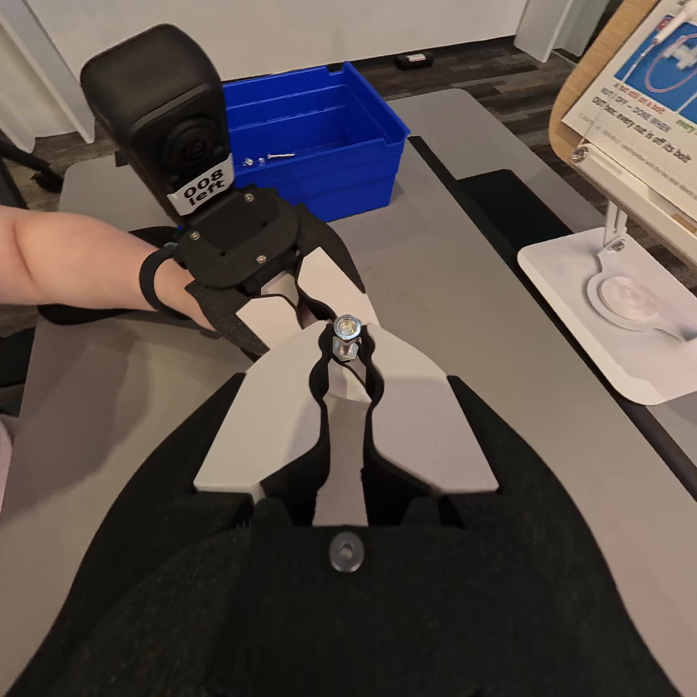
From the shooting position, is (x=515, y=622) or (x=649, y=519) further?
(x=649, y=519)

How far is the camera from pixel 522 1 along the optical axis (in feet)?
7.605

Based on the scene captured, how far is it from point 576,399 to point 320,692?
0.351 meters

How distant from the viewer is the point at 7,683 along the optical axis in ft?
0.680

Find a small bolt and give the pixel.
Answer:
[281,155]

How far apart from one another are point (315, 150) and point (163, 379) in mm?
443

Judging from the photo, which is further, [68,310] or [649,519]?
[68,310]

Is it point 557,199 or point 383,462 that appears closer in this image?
point 383,462

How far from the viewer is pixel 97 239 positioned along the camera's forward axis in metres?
0.275

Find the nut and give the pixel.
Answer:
(345,351)

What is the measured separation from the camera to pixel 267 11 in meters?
1.904

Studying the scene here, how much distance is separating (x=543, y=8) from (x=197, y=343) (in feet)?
11.901

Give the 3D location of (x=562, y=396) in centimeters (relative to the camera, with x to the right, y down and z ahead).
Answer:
(21.9, 4.9, 29.8)

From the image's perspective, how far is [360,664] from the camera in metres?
0.038

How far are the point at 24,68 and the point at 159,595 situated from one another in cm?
285.4

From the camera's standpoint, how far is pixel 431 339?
1.090 ft

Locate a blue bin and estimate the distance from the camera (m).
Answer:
[377,158], 0.357 m

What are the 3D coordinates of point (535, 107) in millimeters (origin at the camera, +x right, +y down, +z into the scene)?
(1293, -1664, 2020)

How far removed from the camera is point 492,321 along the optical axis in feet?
1.120

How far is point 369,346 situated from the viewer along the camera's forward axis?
4.43 inches
